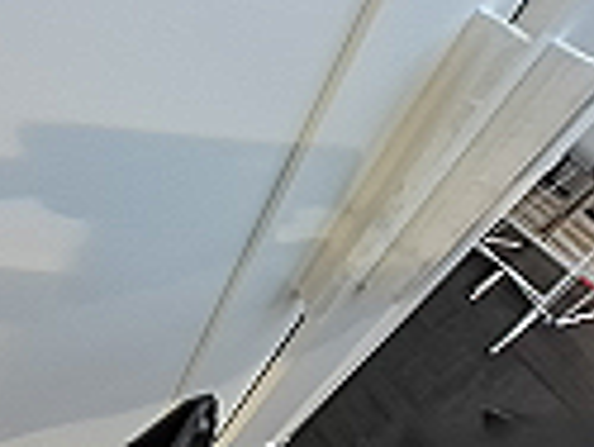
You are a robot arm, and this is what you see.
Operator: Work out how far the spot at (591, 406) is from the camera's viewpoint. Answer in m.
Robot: 1.75
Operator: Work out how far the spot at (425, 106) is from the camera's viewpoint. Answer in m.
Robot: 0.22
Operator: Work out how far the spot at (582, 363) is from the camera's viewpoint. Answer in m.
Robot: 1.93
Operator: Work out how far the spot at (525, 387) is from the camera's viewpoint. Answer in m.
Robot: 1.69
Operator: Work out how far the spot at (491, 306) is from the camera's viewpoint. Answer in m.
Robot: 1.99
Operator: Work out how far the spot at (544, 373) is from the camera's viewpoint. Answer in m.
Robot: 1.79
